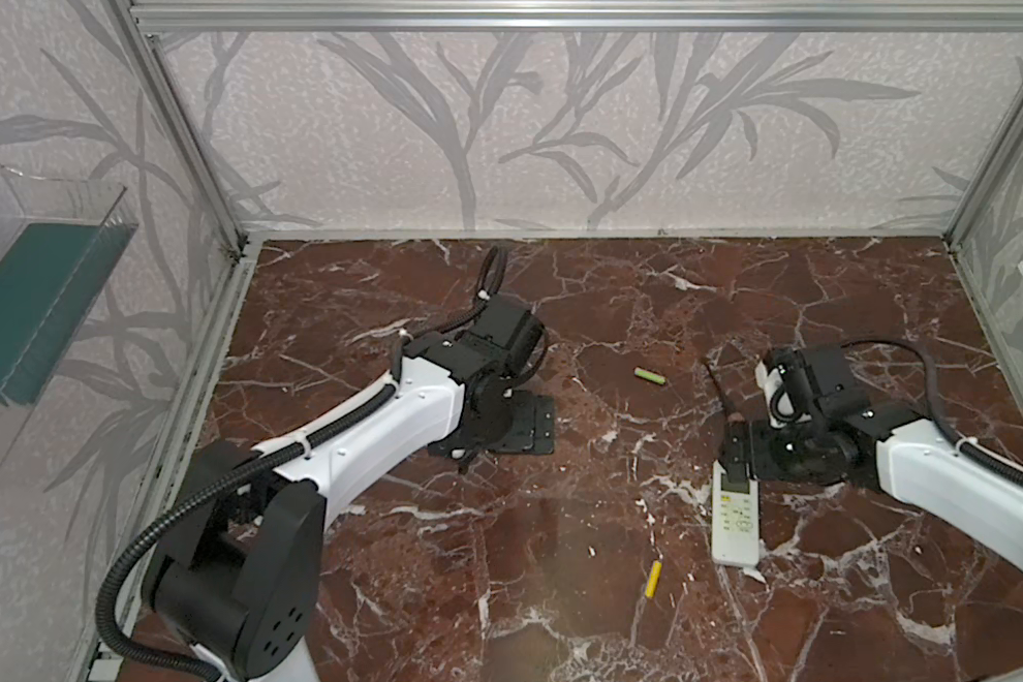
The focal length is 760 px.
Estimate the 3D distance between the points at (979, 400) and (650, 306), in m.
0.47
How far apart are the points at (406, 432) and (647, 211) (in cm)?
77.0
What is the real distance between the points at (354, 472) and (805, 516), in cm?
62.6
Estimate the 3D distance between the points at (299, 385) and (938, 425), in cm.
81.1
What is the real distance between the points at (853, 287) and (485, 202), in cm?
60.2
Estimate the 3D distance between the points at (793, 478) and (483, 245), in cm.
63.3
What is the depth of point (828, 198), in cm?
125.4
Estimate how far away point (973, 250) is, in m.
1.27
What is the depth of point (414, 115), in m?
1.11
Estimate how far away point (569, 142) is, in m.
1.17
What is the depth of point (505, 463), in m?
0.99
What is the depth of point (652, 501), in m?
0.95
